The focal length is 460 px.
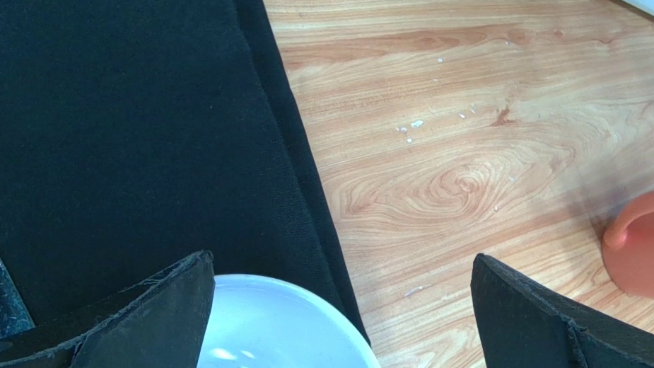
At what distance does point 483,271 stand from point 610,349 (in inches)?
2.40

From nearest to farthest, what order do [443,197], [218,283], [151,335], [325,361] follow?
[151,335] → [218,283] → [325,361] → [443,197]

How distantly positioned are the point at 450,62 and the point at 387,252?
0.466 feet

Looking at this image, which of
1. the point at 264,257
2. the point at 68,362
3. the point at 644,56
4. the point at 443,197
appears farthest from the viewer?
the point at 644,56

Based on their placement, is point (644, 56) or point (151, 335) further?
point (644, 56)

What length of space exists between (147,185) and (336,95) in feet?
0.39

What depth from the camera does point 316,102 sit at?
0.858 ft

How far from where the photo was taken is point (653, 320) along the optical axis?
0.33 m

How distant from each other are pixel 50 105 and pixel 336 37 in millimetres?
156

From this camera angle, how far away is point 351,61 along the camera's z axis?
0.28 metres

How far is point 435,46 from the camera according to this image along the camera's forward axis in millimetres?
310

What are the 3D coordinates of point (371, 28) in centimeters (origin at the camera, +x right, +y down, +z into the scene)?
(2.8, -9.7, 29.2)

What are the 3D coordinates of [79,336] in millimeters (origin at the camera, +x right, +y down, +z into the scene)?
(-43, 26, 79)

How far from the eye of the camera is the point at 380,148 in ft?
0.89

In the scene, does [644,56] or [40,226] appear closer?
[40,226]

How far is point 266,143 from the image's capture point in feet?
0.74

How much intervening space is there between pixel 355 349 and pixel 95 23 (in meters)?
0.18

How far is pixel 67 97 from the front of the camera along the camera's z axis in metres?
0.20

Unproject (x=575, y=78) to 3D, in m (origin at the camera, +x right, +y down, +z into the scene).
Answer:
(0.199, -0.084, 0.362)

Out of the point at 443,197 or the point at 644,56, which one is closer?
the point at 443,197

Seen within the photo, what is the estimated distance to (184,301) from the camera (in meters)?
0.12

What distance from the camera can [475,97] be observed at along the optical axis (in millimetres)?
312

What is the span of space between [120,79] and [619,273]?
0.33m
